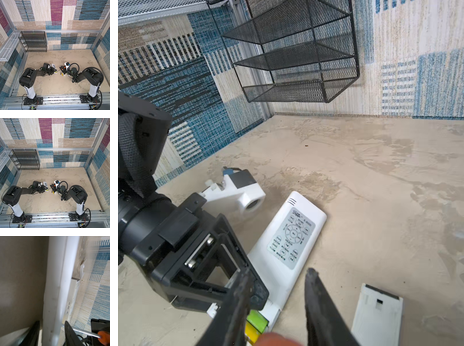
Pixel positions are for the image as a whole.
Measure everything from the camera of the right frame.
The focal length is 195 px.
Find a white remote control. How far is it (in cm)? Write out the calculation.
Location: (291, 236)
Endpoints: (253, 246), (301, 269)
Apparent span = sqrt((301 - 253)^2 + (269 - 246)^2) = 53 px
True span: about 5.8 cm
Depth = focal length * true span / apparent span = 195 * 5.8 / 53 = 21.3 cm
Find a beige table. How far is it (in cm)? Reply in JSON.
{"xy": [423, 185], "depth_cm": 25.3}
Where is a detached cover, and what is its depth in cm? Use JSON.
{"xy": [378, 317], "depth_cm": 14.3}
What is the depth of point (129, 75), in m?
0.511
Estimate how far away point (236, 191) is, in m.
0.229
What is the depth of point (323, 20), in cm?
41.0
